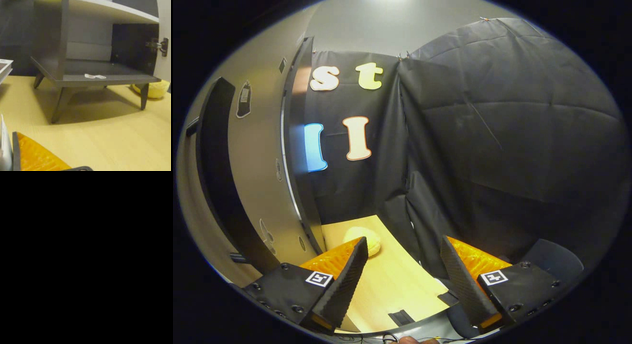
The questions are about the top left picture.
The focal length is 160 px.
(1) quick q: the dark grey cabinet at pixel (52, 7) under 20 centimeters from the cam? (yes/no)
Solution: No.
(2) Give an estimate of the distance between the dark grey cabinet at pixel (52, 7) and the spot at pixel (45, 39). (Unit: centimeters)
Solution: 10.5 centimeters.
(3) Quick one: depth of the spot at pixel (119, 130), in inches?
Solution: 16.6 inches.
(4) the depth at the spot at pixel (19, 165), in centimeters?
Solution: 8.1 centimeters.
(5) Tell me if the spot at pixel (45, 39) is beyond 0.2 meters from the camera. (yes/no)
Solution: Yes.
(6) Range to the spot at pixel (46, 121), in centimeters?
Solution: 40.3 centimeters.
